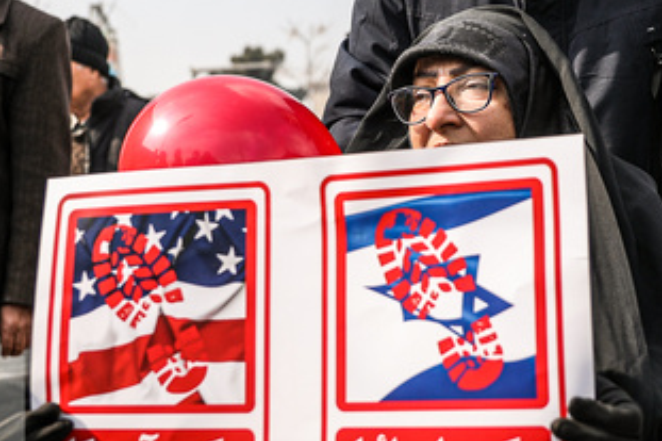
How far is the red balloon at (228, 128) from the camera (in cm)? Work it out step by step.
Opposite edges: (117, 165), (340, 149)
True size ≈ 38.5 cm
Size in the image = √((340 - 117)² + (165 - 149)²) = 224 px
Focal length ≈ 1310 px
Depth = focal length × true size / size in the image = 1310 × 38.5 / 224 = 225.2 cm
